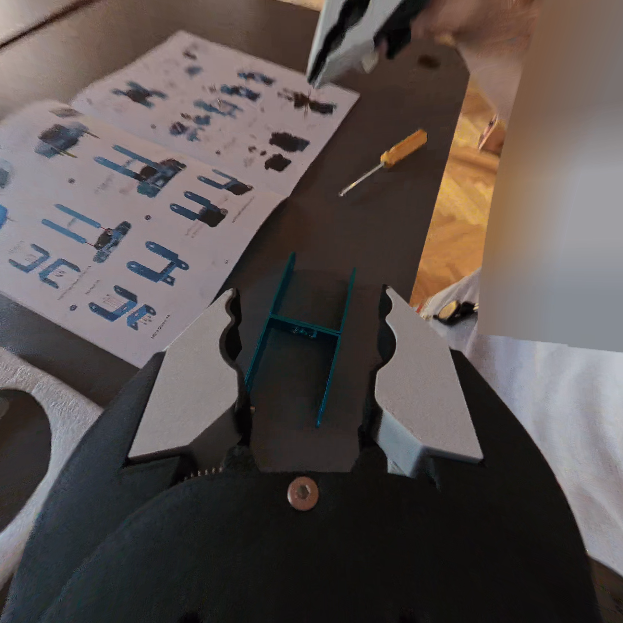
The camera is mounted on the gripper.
[request] How far from the booklet at 168,202 is the spot at 359,144?
A) 749 mm
B) 413 mm
C) 228 mm
[reply] C
[request] Distance of the booklet at 168,202 from the lens?
A) 73 mm
B) 134 mm
C) 247 mm
[reply] C
[request] Between the teal H-shaped metal bracket at 303,328 and the dark table at 371,219, what's closest to the camera?
A) the dark table
B) the teal H-shaped metal bracket
[reply] B
[request] What's the camera's distance to the spot at 45,148?
A) 40 mm
B) 258 mm
C) 138 mm
D) 74 mm
[reply] B
